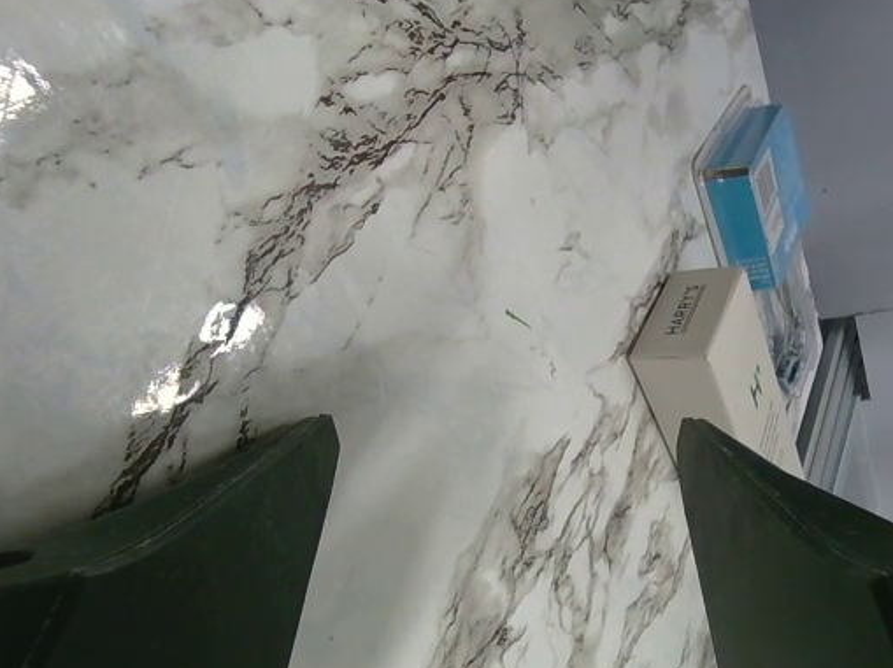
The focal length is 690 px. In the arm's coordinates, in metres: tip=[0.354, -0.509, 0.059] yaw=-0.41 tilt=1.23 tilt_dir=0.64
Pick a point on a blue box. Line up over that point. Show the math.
Blue box: at (753, 172)
Spot straight below the gripper: (389, 431)
Error right in the picture: about 0.203 m
Error up in the picture: about 0.118 m
Picture right, in the arm's axes = (cos(yaw), sin(yaw)) = (cos(-0.41), sin(-0.41)) = (0.917, -0.399)
Picture up, in the arm's axes = (-sin(yaw), cos(yaw)) = (0.399, 0.917)
Move = error right * picture right + error up * picture up = 0.203 * (0.917, -0.399) + 0.118 * (0.399, 0.917) = (0.233, 0.027) m
Target = tip + move = (0.354, -0.509) + (0.233, 0.027) = (0.587, -0.482) m
Length of the move = sqrt(0.233^2 + 0.027^2) = 0.235 m
Already lined up (within 0.02 m)? 0.235 >= 0.02, so no
